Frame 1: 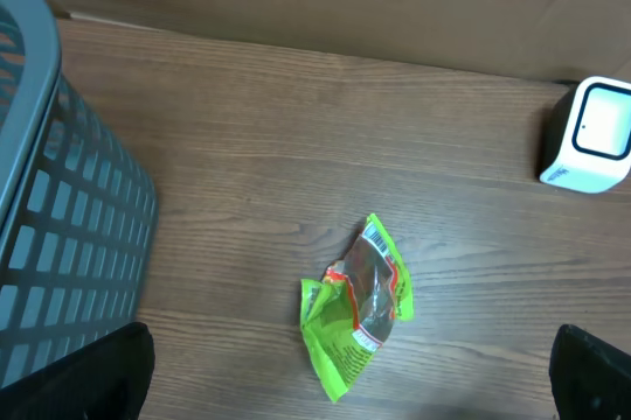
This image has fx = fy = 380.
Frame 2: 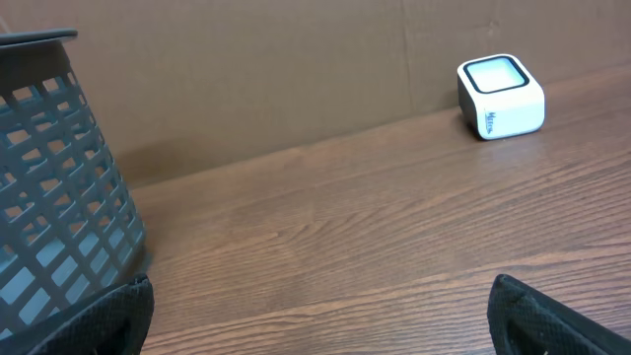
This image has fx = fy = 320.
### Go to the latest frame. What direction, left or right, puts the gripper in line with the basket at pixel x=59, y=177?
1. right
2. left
2

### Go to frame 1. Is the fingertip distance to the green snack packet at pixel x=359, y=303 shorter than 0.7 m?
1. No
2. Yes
2

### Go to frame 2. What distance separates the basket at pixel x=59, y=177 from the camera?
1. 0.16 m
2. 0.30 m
2

